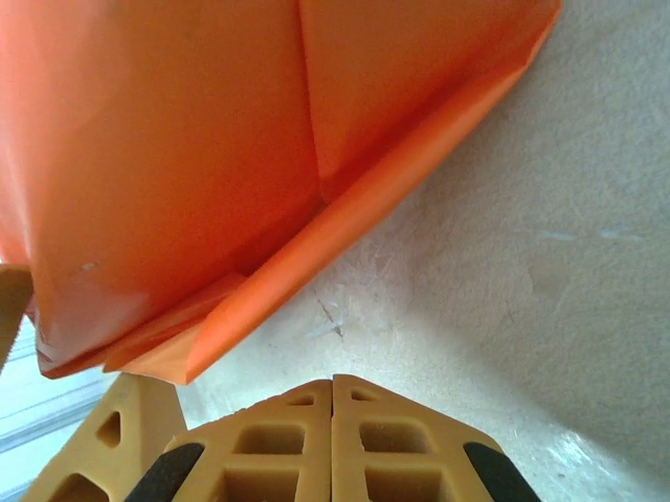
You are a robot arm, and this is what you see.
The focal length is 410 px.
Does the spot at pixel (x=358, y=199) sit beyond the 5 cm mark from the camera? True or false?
True.

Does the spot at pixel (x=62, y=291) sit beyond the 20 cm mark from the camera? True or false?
False.

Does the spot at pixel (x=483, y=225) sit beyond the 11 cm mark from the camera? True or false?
False.

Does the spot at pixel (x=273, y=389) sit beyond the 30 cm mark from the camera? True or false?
False.

